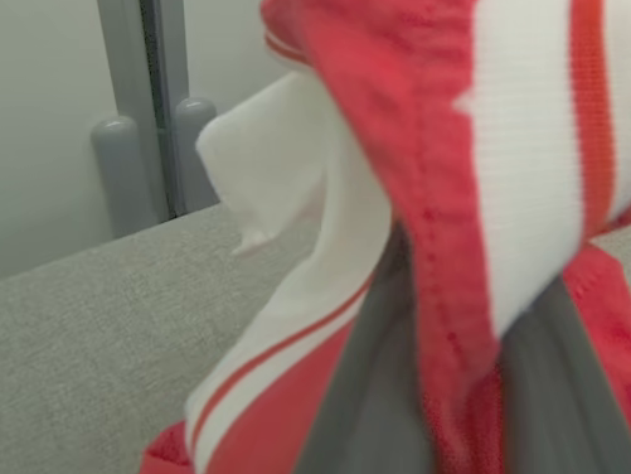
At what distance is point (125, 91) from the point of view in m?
0.58

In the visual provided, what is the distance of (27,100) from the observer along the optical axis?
556 mm

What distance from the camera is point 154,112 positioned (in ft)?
1.99

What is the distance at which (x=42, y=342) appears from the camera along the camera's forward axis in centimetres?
32.4

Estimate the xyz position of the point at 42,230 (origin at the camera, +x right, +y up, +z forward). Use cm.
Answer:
(-24.8, 1.1, 66.2)

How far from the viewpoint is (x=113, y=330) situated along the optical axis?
326 millimetres

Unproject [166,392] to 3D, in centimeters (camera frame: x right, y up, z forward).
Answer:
(-6.0, -6.5, 30.0)

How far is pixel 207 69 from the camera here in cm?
60.7

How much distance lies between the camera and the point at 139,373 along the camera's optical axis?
1.014ft

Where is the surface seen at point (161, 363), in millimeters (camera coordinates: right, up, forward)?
(-65, -55, 312)

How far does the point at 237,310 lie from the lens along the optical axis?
32.8 cm

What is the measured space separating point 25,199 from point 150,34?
7.50 inches

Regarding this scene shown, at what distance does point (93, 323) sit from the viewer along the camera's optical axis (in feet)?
1.08

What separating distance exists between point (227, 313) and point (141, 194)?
0.37 meters
